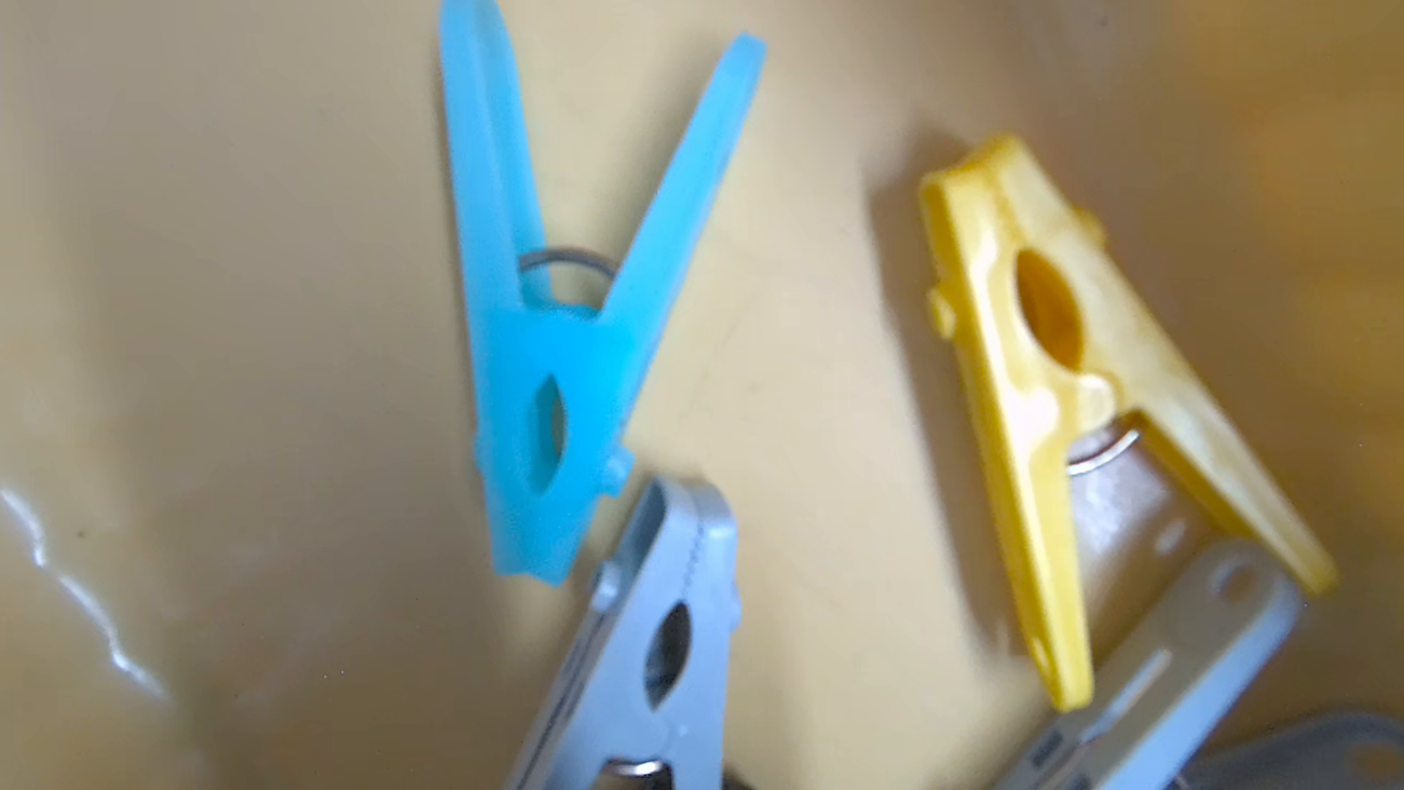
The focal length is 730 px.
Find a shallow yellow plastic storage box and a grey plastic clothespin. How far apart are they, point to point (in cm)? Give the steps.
Shallow yellow plastic storage box: at (112, 662), depth ≈ 9.1 cm
Grey plastic clothespin: at (638, 702), depth ≈ 8.0 cm
Gap in the image plane ≈ 6.7 cm
Depth gap = 9.1 - 8.0 = 1.1 cm
Straight-line distance = √(gap in the image plane² + depth gap²) = √(6.7² + 1.1²) = 6.8 cm
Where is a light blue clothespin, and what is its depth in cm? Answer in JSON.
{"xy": [558, 361], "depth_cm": 7.4}
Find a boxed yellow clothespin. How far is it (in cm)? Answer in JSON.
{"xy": [1069, 361], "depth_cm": 7.3}
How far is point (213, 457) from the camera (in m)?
0.087
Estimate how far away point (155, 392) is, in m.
0.086
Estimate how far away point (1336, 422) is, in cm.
7.5
